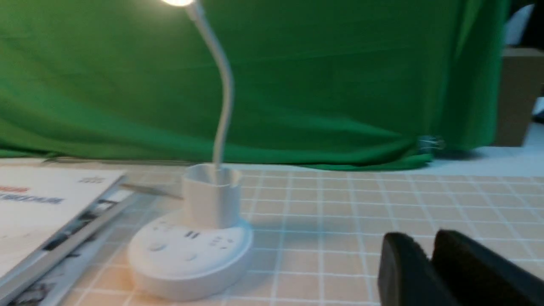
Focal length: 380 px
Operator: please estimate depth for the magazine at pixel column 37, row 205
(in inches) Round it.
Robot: 18 inches
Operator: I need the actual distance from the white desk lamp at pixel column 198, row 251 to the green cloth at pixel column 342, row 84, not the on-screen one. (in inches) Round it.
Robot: 14 inches
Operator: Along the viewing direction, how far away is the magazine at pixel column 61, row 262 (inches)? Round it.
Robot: 16 inches
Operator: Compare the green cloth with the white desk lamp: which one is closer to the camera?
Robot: the white desk lamp
